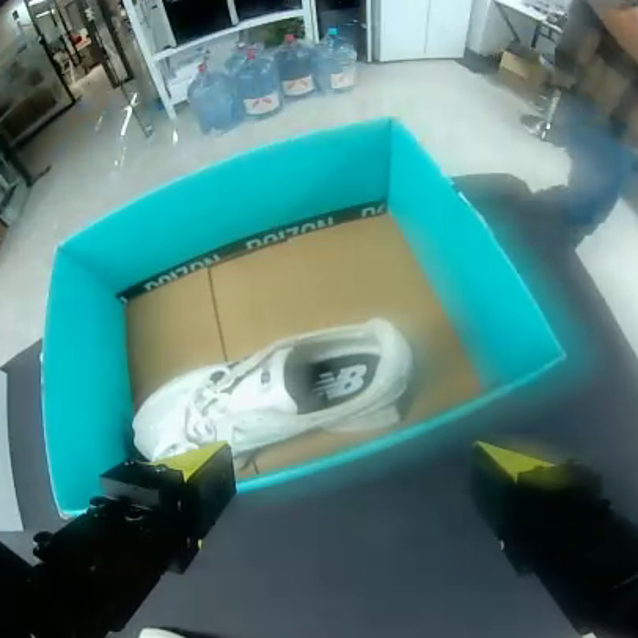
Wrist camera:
To pick up the white sneaker, how wide is it across?
[A] 71 millimeters [B] 34 millimeters [C] 310 millimeters [D] 149 millimeters
Answer: A
